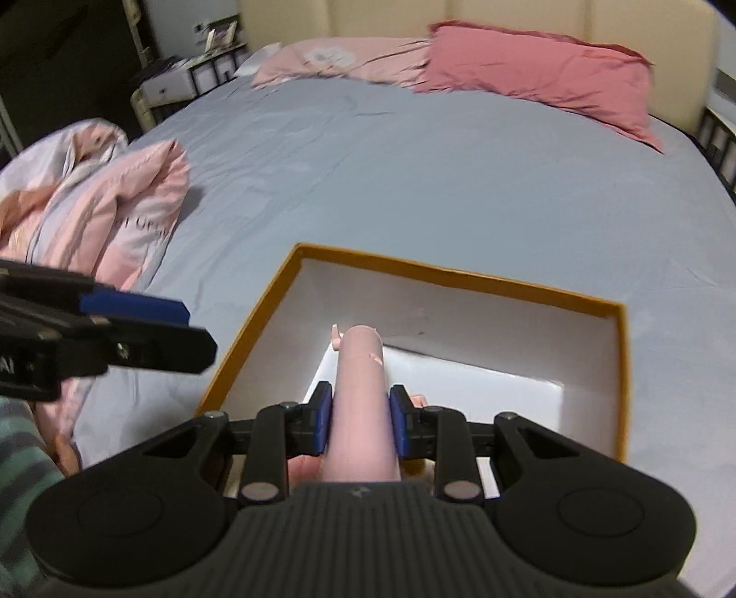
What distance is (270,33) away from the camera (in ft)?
3.536

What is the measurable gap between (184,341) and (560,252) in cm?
39.3

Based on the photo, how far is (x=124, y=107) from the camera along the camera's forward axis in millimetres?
1343

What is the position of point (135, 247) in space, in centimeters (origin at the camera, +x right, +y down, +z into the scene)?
(-31.7, -8.6, 39.3)

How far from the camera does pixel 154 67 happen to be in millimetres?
1246

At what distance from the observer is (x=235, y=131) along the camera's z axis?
2.303 ft

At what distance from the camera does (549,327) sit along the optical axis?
7.50 inches

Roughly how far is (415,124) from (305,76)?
0.602 m

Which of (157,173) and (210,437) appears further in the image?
(157,173)

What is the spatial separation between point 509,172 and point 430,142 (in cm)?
15.6

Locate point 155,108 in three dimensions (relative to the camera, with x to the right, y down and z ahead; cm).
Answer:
(-107.0, -102.9, 128.8)

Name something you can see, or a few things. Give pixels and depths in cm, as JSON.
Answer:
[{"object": "box", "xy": [461, 275], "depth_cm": 18.9}]

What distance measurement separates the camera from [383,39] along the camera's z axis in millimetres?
895

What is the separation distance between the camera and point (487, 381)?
0.259 metres

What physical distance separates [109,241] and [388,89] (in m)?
0.742

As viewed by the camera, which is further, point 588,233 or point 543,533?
point 588,233

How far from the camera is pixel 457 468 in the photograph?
0.214ft

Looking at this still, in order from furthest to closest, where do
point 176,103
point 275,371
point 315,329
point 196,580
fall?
point 176,103, point 315,329, point 275,371, point 196,580
